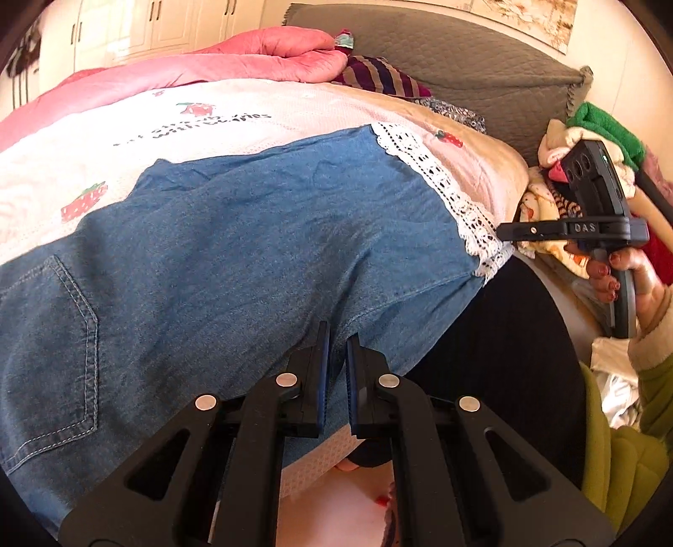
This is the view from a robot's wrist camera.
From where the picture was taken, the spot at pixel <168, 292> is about 4.3 in away.
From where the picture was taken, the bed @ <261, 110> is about 14.8 in away.
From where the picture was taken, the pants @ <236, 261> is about 5.2 in away.
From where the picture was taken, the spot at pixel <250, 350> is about 4.3 in away.
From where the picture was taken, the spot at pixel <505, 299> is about 8.0 in away.
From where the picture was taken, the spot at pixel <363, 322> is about 5.2 in away.
